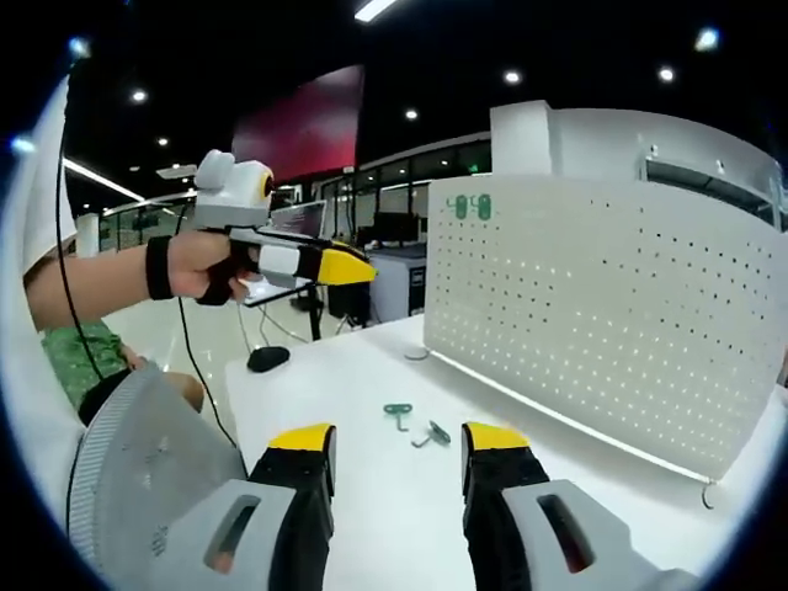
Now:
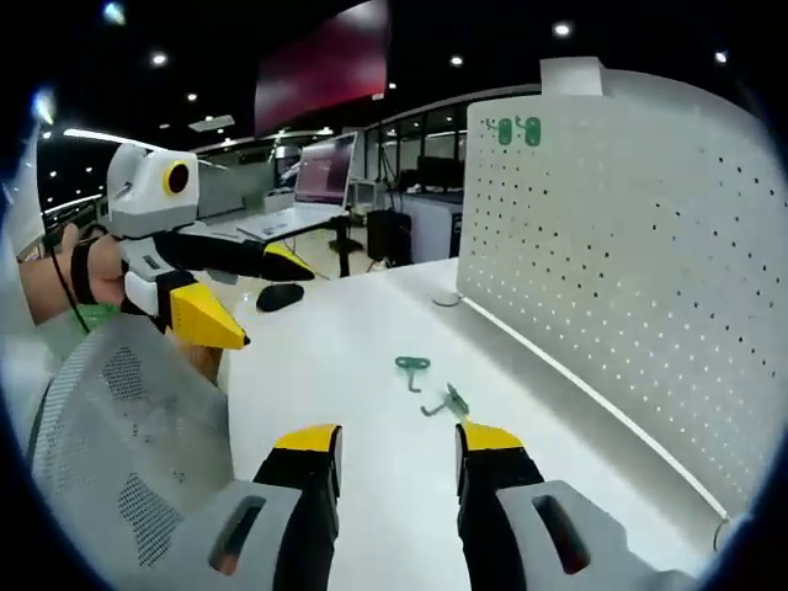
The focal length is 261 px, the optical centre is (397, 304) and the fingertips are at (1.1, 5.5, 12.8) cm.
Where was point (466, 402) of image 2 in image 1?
[448, 433]
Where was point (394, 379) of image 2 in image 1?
[384, 423]
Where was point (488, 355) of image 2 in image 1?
[459, 396]
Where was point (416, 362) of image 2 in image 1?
[401, 407]
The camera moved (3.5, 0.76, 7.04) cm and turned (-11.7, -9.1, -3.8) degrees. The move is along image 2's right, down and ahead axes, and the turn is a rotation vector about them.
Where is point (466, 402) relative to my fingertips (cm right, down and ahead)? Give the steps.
In image 1: (448, 433)
Lens distortion: too large to triangulate
Depth by eye ≈ 27.8 cm
Right of the camera ≈ 7.9 cm
Down from the camera ≈ 11.3 cm
Offset = (right, down, depth) - fingertips = (7.9, 11.3, 27.8) - (1.1, 5.5, 12.8) = (6.8, 5.8, 15.0) cm
Between the fingers? no
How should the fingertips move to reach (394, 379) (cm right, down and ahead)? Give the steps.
In image 1: (384, 423)
Lens distortion: small
With the camera's turn undone = (384, 423) rotated by (11.7, 9.1, 3.8) degrees = (419, 364)
Disparity in x = 419 - 394 = 25 px
Pixels from centre = 419 - 397 = 22 px
Depth = (focal length * move right - pixels from centre * move ahead) / disparity = (261 * 3.5 - 22 * 7.04) / 25 = (913.5 - 154.88) / 25 = 758.62 / 25 = 30.3 cm
Right of the camera ≈ -0.4 cm
Down from the camera ≈ 9.1 cm
Offset = (right, down, depth) - fingertips = (-0.4, 9.1, 30.3) - (1.1, 5.5, 12.8) = (-1.5, 3.6, 17.5) cm
Between the fingers? no
